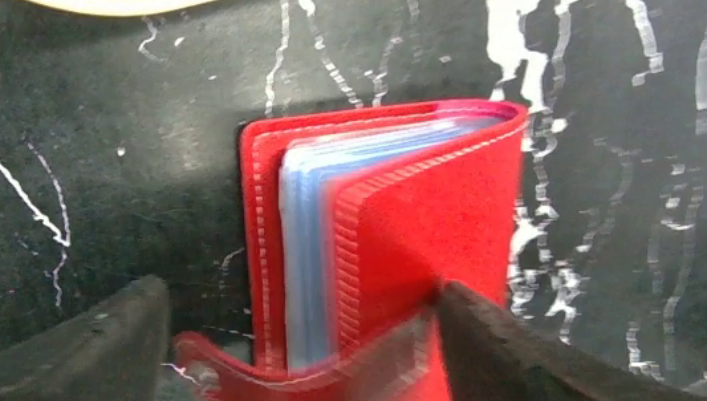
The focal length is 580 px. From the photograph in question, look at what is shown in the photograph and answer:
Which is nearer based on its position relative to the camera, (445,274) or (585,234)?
(445,274)

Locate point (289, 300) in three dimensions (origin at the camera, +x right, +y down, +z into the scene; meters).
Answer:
(-0.017, 0.027, 0.153)

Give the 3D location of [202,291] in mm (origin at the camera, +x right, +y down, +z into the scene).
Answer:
(-42, 25, 155)

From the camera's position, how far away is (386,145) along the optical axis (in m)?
0.14

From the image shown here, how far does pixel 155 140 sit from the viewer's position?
13.7 centimetres

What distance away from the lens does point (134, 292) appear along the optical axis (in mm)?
124

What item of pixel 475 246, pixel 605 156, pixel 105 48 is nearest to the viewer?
pixel 105 48

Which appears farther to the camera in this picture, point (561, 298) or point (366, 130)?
point (561, 298)

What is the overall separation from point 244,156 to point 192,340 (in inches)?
2.12

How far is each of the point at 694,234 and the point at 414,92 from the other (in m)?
0.15

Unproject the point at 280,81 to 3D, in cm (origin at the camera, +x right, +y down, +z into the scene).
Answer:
(-1.9, -3.0, 14.7)

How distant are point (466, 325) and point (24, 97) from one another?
0.11 metres

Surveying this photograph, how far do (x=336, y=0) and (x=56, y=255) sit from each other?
94mm

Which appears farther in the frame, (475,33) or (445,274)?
(475,33)

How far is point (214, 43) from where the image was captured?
0.14 meters

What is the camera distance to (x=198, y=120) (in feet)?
0.46

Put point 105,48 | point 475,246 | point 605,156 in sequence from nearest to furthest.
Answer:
1. point 105,48
2. point 475,246
3. point 605,156

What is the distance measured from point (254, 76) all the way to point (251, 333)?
2.91 inches

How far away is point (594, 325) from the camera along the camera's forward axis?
23.5 cm

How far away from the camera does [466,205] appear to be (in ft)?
0.47

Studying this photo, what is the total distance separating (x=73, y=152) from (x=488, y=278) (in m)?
0.11

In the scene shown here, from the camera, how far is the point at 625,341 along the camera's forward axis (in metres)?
0.25

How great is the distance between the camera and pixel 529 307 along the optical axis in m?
0.21
